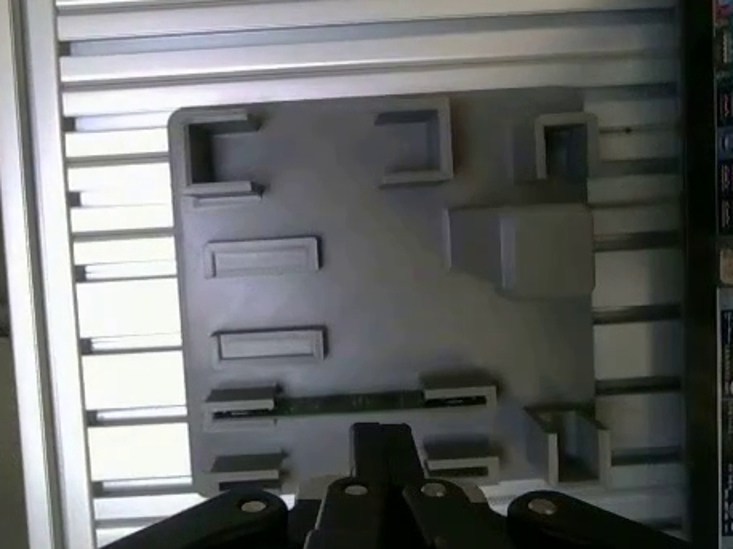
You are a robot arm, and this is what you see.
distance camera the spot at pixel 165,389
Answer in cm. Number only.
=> 33.9
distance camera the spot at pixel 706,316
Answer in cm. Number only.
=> 33.3
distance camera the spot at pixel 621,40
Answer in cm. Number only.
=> 33.5
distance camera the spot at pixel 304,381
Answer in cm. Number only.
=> 33.3
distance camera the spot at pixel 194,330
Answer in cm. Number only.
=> 32.8
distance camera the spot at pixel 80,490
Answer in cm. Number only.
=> 34.1
